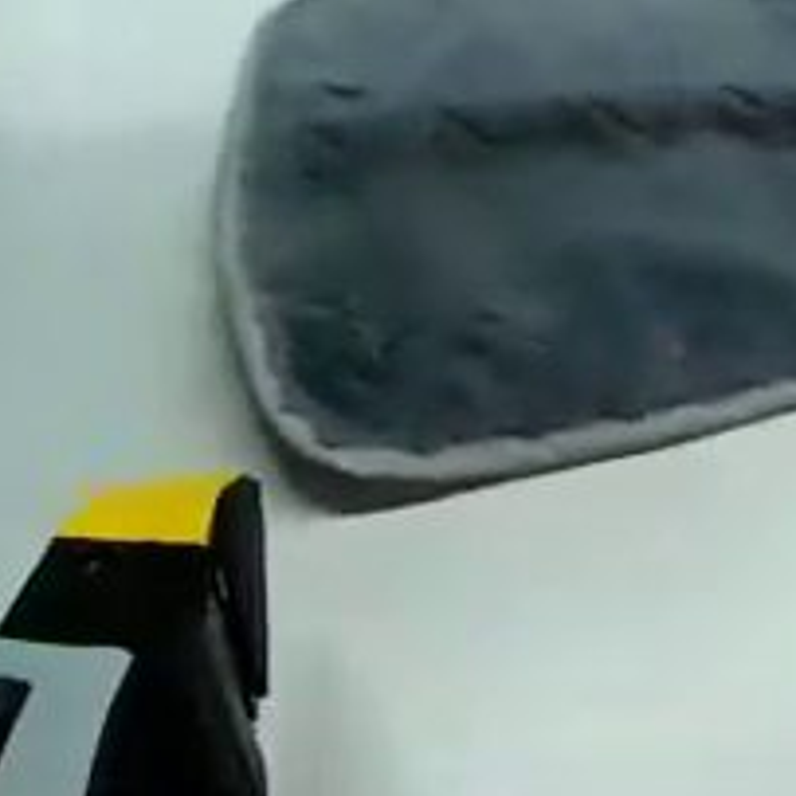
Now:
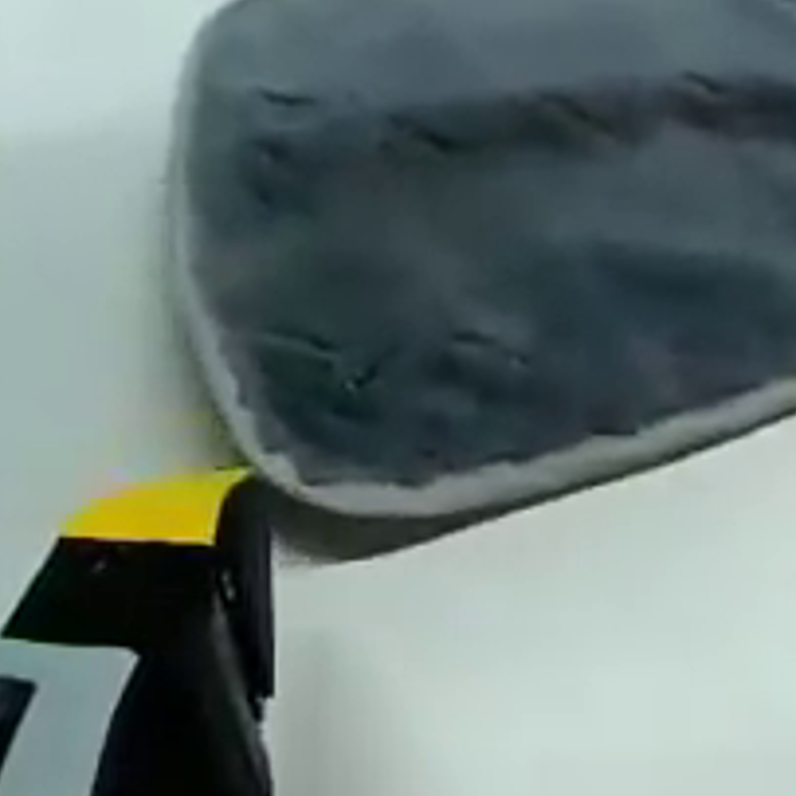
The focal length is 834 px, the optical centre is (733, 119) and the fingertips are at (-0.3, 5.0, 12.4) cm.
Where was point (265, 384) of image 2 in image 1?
[292, 350]
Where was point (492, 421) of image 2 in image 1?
[505, 397]
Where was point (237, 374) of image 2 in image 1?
[267, 341]
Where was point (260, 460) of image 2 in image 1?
[279, 421]
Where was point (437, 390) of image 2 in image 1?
[456, 363]
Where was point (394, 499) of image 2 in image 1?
[403, 464]
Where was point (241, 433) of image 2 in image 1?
[264, 395]
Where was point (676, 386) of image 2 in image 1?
[686, 377]
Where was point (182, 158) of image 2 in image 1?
[235, 142]
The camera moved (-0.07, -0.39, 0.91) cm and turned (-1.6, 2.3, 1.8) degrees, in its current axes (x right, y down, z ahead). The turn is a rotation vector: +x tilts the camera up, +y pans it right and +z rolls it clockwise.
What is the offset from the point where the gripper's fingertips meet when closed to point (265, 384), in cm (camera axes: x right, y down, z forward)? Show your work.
In image 1: (292, 350)
Lens distortion: too large to triangulate
Depth ≈ 15.9 cm
Right of the camera ≈ -10.5 cm
Down from the camera ≈ 6.0 cm
From the fingertips = (right, down, depth) − fingertips = (-10.5, 6.0, 15.9) − (-0.3, 5.0, 12.4) = (-10.2, 1.0, 3.5) cm
Between the fingers? no
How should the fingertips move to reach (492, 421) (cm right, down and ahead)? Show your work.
In image 1: (505, 397)
Lens distortion: too large to triangulate
Depth ≈ 16.2 cm
Right of the camera ≈ -5.1 cm
Down from the camera ≈ 6.3 cm
From the fingertips = (right, down, depth) − fingertips = (-5.1, 6.3, 16.2) − (-0.3, 5.0, 12.4) = (-4.8, 1.3, 3.8) cm
Between the fingers? no
